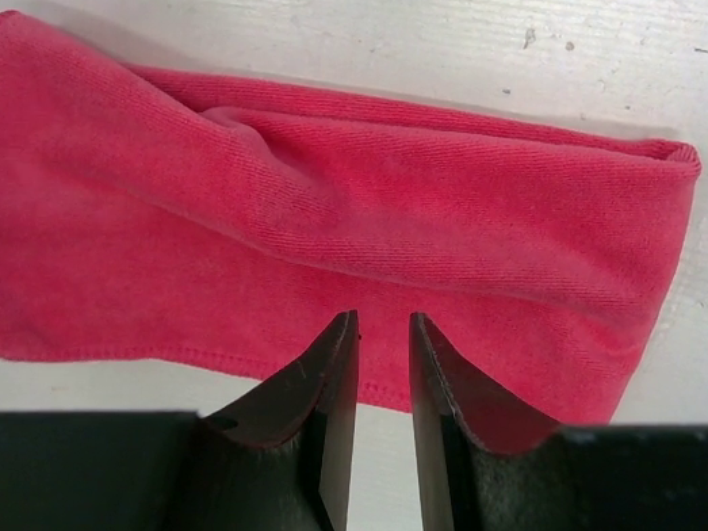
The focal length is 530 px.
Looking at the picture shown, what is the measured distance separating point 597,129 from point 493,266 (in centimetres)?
6.7

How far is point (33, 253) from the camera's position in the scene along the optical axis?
228 mm

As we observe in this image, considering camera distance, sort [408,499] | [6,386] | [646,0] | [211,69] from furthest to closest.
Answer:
[6,386] → [408,499] → [211,69] → [646,0]

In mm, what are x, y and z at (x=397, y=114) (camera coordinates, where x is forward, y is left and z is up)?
(208, -17, 59)

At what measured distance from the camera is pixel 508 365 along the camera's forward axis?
0.223 meters

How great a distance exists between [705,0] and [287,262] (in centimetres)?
18.2

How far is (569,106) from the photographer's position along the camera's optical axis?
0.197 metres

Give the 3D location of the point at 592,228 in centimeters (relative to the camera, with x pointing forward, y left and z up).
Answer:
(19.1, -8.8, 1.4)

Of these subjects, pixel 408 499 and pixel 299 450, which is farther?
pixel 408 499

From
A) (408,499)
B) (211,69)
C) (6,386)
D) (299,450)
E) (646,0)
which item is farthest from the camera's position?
(6,386)

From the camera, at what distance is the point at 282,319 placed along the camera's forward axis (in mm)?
237

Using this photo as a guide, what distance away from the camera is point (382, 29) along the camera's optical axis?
0.202m

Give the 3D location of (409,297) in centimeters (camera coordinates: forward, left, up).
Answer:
(22.3, -2.3, -1.3)

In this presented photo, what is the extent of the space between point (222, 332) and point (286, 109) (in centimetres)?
10.3

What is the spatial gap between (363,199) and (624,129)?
0.103m

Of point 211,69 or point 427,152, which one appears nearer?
point 427,152

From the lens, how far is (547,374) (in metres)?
0.221

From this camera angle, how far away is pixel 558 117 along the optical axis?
0.199 m

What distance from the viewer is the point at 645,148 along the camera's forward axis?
0.193 meters

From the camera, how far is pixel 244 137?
0.627 ft

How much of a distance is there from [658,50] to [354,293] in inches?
5.81

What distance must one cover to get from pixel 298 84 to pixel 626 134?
13.0 cm

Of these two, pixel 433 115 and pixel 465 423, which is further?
pixel 433 115
